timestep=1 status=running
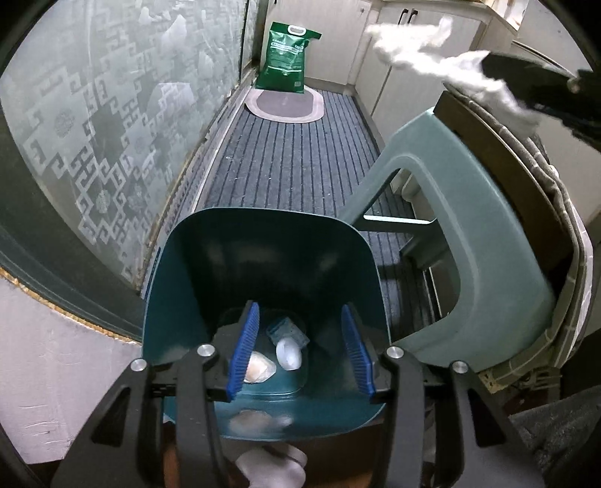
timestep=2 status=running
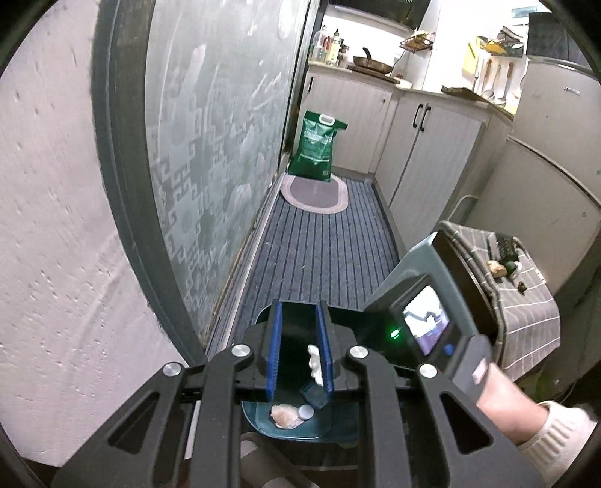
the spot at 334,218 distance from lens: 1114 mm
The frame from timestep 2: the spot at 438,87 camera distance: 984 mm
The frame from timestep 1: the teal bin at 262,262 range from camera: 329 mm
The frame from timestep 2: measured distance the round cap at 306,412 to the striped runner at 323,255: 587 mm
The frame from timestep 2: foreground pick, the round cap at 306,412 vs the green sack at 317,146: the round cap
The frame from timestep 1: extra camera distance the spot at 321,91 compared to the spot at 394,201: 424 mm
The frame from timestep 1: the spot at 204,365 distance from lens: 68 mm
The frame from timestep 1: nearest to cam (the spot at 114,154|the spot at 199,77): the spot at 114,154
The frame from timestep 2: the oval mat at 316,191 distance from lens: 1284 mm
